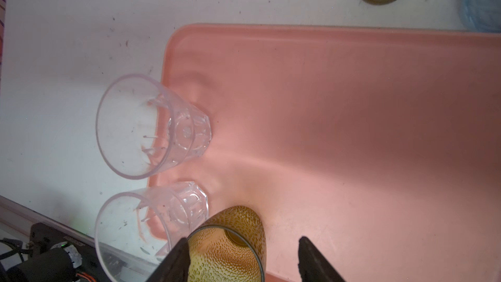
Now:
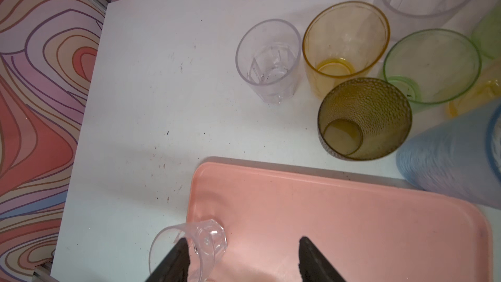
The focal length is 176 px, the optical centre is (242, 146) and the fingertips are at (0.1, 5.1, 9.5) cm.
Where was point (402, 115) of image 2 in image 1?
out of view
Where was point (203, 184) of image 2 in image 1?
[180, 63]
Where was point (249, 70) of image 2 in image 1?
out of view
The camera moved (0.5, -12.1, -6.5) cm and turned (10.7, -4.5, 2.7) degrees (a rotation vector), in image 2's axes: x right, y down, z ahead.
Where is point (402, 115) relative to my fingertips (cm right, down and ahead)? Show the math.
In image 1: out of view, so can't triangulate
Depth by eye ≈ 16.3 cm
Right of the camera = (x − centre x) × depth / focal length = (402 − 242) × 16.3 / 176 = 14.8 cm
Down from the camera = (y − centre y) × depth / focal length = (115 − 146) × 16.3 / 176 = -2.9 cm
From the fingertips = (right, down, depth) − fingertips = (14.8, -2.9, 16.3) − (0.1, 5.1, 9.5) = (14.7, -8.0, 6.8) cm
Would closing now pinch that exact spot? no
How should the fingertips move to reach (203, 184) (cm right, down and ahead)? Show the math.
In image 1: (180, 63)
Lens distortion: small, but non-square pixels can throw off triangulation
Depth by eye ≈ 32.6 cm
Right of the camera ≈ -7.2 cm
Down from the camera ≈ 6.4 cm
From the fingertips = (right, down, depth) − fingertips = (-7.2, 6.4, 32.6) − (0.1, 5.1, 9.5) = (-7.3, 1.3, 23.1) cm
Would closing now pinch that exact spot? no
